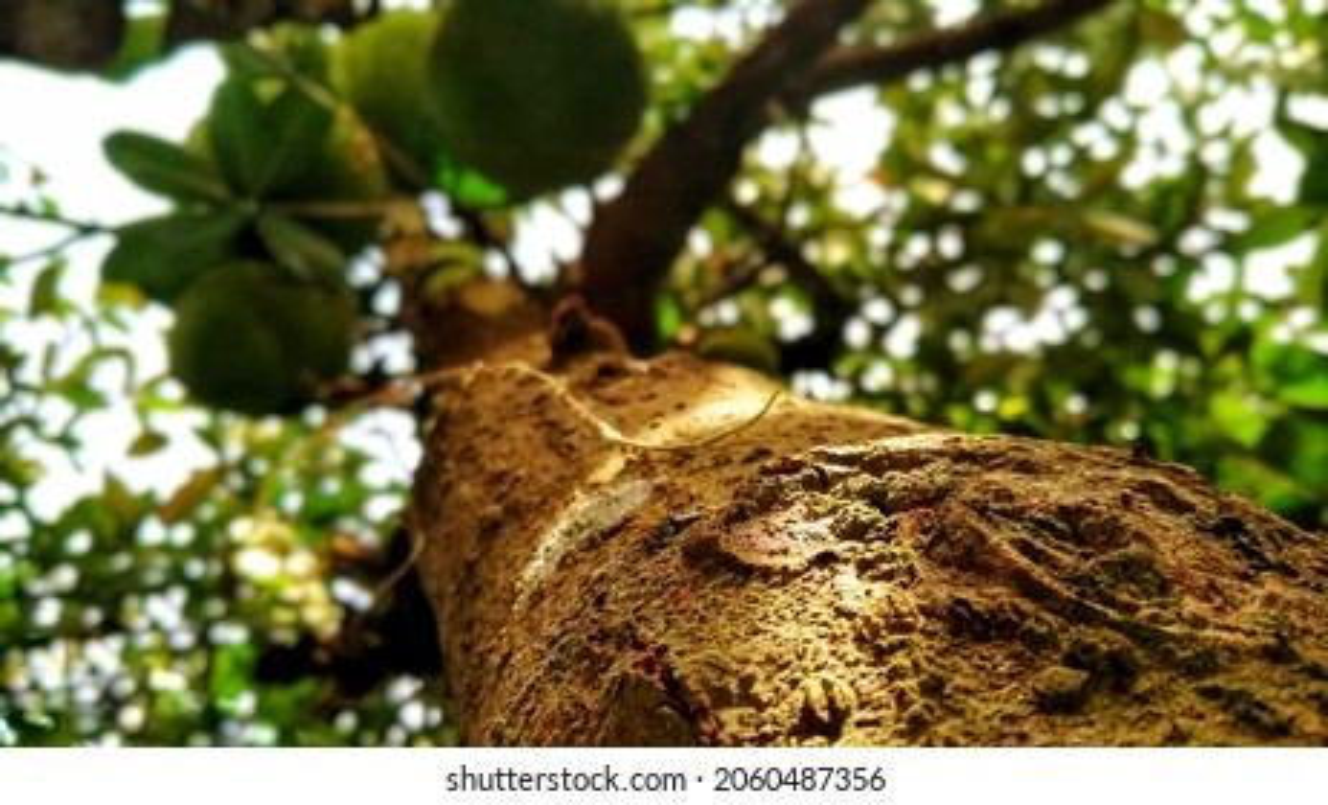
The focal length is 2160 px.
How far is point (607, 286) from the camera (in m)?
2.09
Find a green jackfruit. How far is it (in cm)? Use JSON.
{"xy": [260, 337], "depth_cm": 193.5}
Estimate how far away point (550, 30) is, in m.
1.90
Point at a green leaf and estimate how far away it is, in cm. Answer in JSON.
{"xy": [171, 251], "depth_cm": 192.6}
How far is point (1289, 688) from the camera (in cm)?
108.5
